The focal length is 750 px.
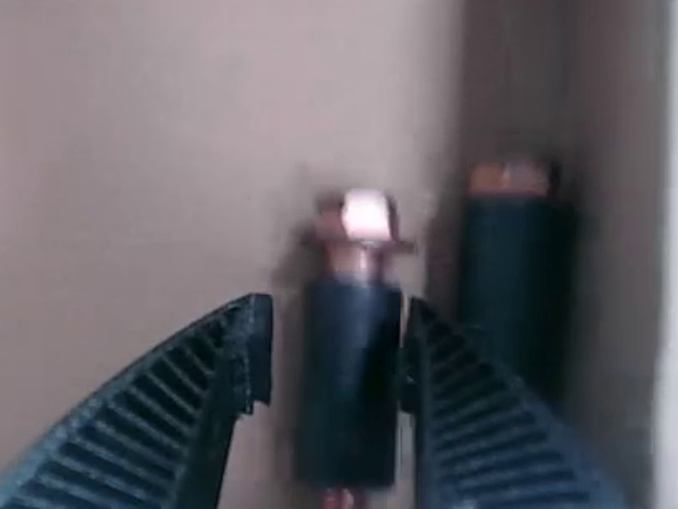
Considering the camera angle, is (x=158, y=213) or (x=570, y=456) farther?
(x=158, y=213)

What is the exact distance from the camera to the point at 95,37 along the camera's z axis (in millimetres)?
163

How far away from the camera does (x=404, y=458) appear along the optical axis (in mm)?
138

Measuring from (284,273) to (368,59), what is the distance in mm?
48

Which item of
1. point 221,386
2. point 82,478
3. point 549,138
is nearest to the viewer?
point 82,478

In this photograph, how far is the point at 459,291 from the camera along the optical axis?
0.136 m

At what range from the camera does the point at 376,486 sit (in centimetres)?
13.0

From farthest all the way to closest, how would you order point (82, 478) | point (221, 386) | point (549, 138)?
point (549, 138) → point (221, 386) → point (82, 478)

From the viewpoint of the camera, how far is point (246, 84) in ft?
0.518

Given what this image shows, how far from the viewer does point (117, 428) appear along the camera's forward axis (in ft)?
0.322

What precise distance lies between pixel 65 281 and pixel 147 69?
1.93 inches

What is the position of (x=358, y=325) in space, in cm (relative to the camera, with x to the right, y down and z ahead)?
(0.3, 1.2, 12.9)

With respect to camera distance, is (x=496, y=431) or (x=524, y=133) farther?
(x=524, y=133)

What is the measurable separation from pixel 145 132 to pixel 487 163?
0.238ft

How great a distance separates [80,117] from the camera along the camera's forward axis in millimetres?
162

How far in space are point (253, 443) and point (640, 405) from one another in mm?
77

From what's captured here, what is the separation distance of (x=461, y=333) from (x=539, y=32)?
6.7 centimetres

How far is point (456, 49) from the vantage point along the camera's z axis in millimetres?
152

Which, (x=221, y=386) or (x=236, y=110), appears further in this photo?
(x=236, y=110)

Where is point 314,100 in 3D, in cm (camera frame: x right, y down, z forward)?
(-0.5, -3.2, 15.5)

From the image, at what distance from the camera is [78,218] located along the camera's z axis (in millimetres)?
159

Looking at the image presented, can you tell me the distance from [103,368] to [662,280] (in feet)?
0.356

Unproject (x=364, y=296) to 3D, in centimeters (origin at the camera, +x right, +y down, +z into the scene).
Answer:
(0.4, 0.7, 12.9)
